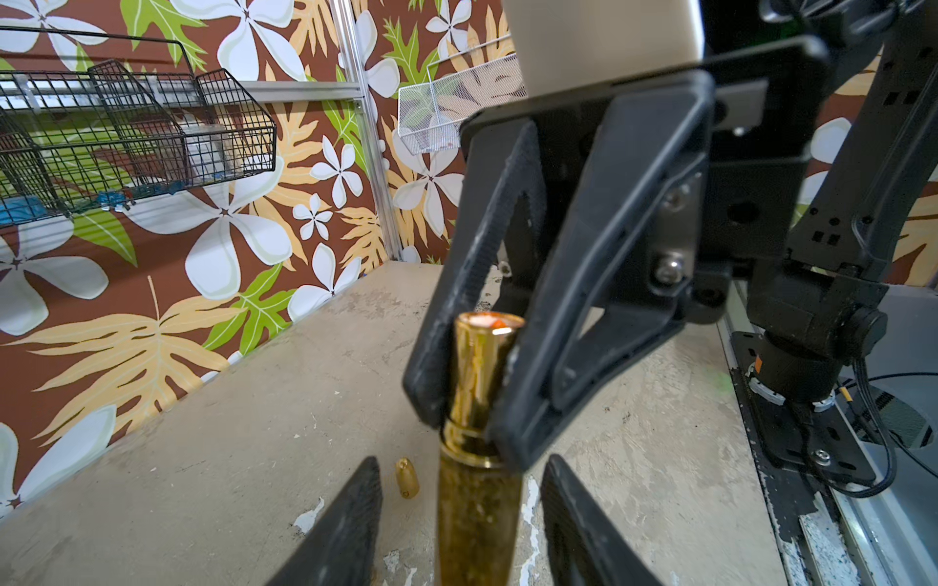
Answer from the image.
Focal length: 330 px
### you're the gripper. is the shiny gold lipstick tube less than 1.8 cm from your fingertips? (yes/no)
No.

